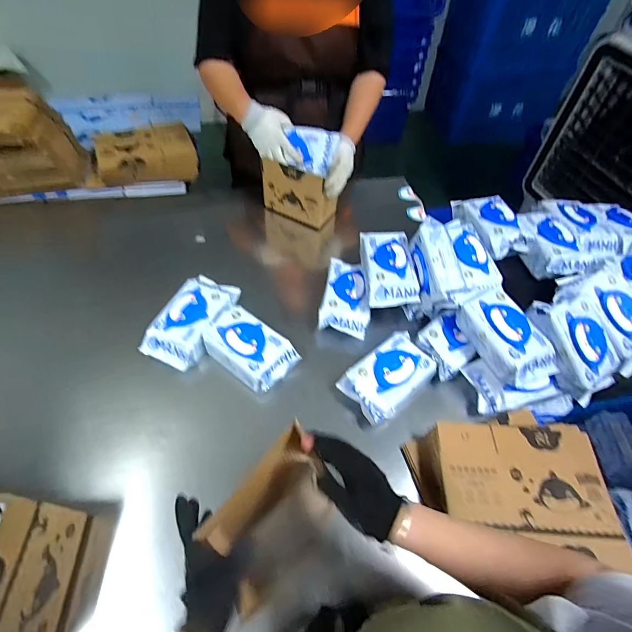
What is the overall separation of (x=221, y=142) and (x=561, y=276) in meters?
1.267

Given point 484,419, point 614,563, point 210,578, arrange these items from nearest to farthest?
point 210,578, point 614,563, point 484,419

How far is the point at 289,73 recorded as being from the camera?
1.028 metres

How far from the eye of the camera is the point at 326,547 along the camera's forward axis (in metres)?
0.583

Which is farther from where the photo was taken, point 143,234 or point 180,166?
point 143,234

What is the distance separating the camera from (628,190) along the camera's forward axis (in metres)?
1.761

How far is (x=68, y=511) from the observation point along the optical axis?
0.563 m

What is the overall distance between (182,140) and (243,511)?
1.202 metres

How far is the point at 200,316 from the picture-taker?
78.5cm

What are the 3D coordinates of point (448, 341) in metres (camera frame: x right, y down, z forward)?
(0.289, 0.056, 0.786)

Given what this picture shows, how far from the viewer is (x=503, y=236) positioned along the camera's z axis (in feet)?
2.833

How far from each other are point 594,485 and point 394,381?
38.0 centimetres

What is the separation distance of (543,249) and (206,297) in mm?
795

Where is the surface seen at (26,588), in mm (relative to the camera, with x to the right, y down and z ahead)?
(-389, 366, 483)

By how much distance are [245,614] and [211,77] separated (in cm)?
117.3

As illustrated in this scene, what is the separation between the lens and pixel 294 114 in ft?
3.622

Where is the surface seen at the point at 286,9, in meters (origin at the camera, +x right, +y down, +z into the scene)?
(-0.079, -0.806, 0.943)

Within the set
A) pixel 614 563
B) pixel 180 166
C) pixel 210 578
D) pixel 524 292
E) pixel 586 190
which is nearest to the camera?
pixel 210 578

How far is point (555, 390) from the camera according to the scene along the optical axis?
0.732 meters

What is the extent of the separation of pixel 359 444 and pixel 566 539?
362 millimetres

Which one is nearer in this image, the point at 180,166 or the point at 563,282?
the point at 563,282

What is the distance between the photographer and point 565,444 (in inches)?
26.00

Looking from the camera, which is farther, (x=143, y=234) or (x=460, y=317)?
(x=143, y=234)
